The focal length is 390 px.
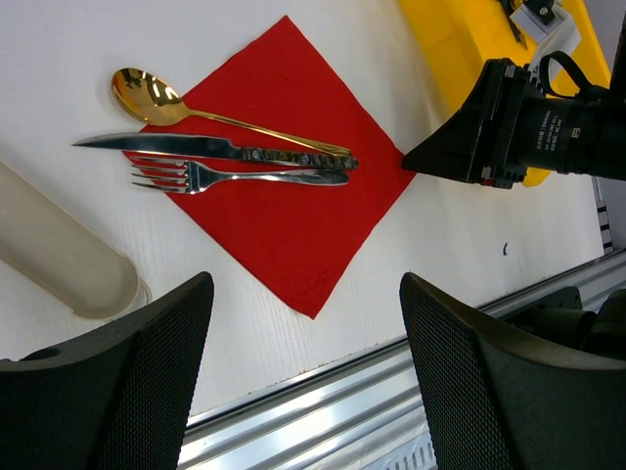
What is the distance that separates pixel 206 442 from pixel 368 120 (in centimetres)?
32.1

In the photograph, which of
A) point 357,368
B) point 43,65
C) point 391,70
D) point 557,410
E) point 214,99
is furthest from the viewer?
point 391,70

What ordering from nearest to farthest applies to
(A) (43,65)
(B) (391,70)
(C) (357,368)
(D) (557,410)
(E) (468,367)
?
(D) (557,410), (E) (468,367), (A) (43,65), (C) (357,368), (B) (391,70)

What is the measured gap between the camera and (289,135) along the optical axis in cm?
34.1

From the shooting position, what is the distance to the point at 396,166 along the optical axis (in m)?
0.399

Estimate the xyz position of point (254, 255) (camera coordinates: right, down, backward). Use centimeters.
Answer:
(-4.9, 1.5, -32.0)

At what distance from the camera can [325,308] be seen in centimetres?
35.1

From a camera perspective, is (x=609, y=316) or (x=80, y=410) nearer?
(x=80, y=410)

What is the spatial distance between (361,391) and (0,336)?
0.286 meters

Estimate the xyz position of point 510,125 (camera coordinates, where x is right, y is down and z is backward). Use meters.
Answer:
(0.153, -0.087, -0.297)

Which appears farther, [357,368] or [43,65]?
[357,368]

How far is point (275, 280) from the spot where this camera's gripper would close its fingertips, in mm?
182

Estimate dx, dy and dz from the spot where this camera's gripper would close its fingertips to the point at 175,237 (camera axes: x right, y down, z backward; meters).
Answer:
(-0.103, -0.018, -0.144)

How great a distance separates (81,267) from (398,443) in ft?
1.081

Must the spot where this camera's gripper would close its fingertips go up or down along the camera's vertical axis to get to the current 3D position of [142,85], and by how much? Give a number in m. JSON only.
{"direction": "up", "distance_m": 0.126}

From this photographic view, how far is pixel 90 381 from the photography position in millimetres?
66

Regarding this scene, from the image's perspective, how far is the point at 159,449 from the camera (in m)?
0.095

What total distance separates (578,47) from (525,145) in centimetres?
33.3

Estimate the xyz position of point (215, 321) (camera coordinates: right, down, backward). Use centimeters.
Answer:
(-7.8, 6.7, -30.4)

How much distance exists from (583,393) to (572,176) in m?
0.627

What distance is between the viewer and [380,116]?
39.5 cm

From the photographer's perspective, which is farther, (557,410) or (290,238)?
(290,238)

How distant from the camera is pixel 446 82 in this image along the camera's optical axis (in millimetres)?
429

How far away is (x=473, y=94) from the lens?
1.037 ft

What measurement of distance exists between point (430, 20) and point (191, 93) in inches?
10.53

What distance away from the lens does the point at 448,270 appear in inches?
16.84

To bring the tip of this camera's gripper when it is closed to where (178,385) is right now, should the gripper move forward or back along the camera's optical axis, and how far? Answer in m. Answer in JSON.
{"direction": "back", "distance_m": 0.042}
